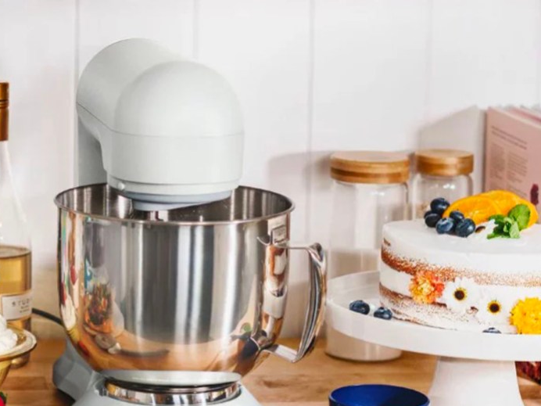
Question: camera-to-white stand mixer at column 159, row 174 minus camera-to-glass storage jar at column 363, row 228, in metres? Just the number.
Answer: -0.42

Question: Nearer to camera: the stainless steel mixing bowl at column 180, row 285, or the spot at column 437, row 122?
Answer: stainless steel mixing bowl at column 180, row 285

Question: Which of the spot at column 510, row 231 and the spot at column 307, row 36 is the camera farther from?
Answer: spot at column 307, row 36

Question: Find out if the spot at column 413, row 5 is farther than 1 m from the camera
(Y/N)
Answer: Y

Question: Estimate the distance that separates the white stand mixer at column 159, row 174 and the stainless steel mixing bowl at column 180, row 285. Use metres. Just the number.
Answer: 0.10

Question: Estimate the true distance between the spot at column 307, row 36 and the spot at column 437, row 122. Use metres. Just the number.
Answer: 0.17

